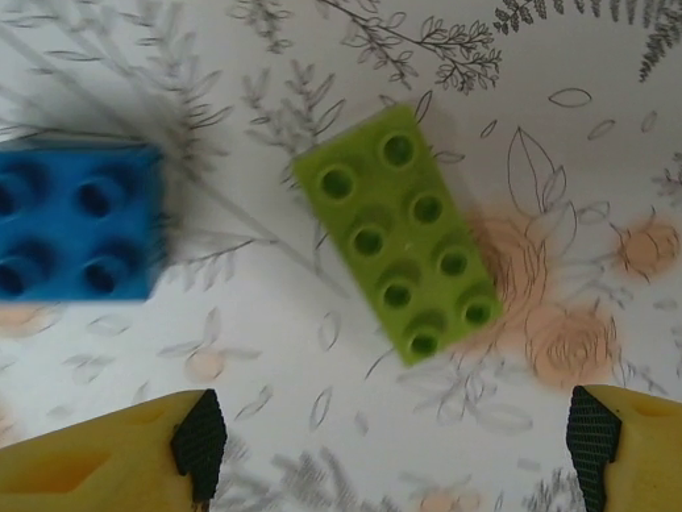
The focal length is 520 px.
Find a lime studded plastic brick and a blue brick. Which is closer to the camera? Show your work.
Lime studded plastic brick: pixel (374, 184), depth ≈ 12.3 cm
Blue brick: pixel (69, 211), depth ≈ 10.0 cm
Comparison: 10.0 < 12.3
Answer: blue brick
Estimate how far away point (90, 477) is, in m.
0.07
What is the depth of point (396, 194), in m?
0.12
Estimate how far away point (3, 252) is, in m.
0.10
